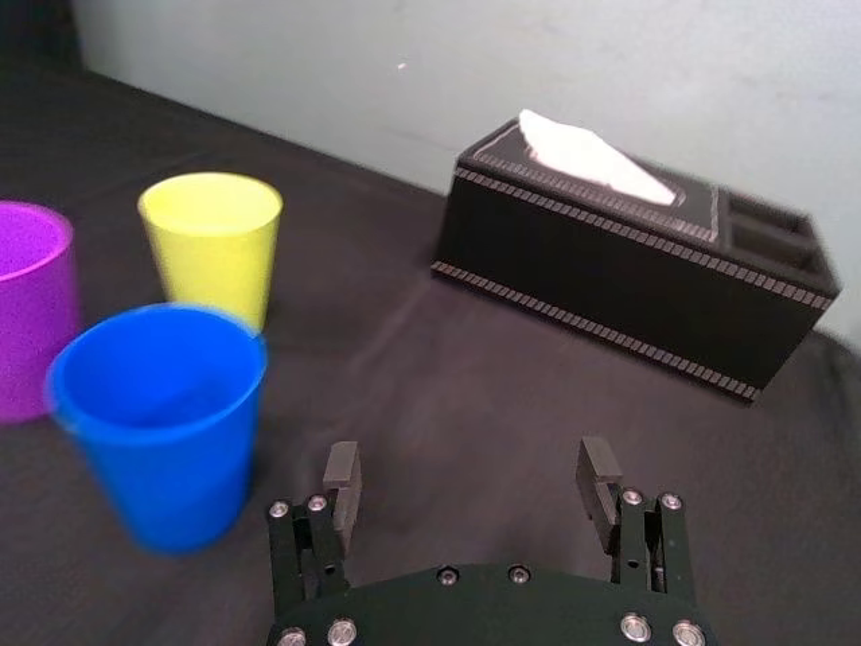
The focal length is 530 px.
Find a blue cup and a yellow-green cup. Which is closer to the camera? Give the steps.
Blue cup: pixel (162, 417), depth ≈ 22.0 cm
Yellow-green cup: pixel (214, 242), depth ≈ 24.7 cm
Depths: 22.0 < 24.7
Answer: blue cup
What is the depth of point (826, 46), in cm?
54.6
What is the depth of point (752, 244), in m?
0.351
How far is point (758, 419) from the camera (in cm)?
34.2
